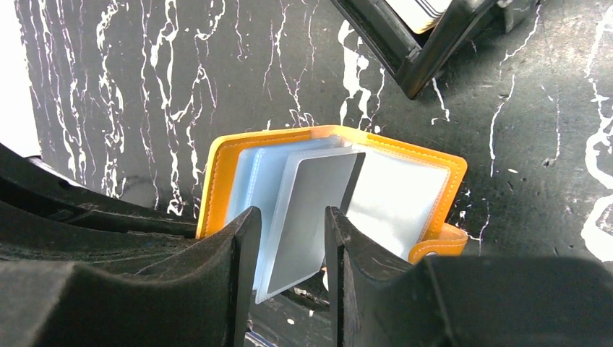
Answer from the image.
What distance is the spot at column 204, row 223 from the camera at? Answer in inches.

5.7 inches.

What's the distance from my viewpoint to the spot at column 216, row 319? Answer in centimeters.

7.8 centimeters.

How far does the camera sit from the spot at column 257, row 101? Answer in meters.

0.253 meters.

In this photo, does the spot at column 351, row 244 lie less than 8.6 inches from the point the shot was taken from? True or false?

True.

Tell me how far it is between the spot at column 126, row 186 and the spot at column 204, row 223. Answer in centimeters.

31.1 centimeters.

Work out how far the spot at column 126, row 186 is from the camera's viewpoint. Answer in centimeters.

39.7 centimeters.

